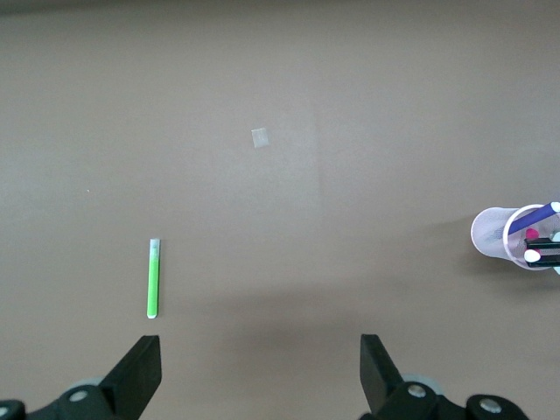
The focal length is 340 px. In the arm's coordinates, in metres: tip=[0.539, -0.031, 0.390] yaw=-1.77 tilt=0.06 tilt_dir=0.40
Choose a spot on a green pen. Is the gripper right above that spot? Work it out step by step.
Green pen: at (153, 278)
Spot straight below the gripper: (285, 242)
Gap right in the image ~ -0.220 m
Gap up in the image ~ -0.056 m
Image right, in the arm's axes = (cos(yaw), sin(yaw)) = (cos(-1.77), sin(-1.77)) = (-0.198, -0.980)
Image up, in the arm's axes = (-sin(yaw), cos(yaw)) = (0.980, -0.198)
Move = gap right * image right + gap up * image up = -0.220 * (-0.198, -0.980) + (-0.056) * (0.980, -0.198) = (-0.011, 0.227) m
Goal = tip + move = (0.539, -0.031) + (-0.011, 0.227) = (0.528, 0.196) m
Length of the move = sqrt((-0.011)**2 + 0.227**2) = 0.227 m
Lined up (within 0.02 m)? 0.227 >= 0.02, so no
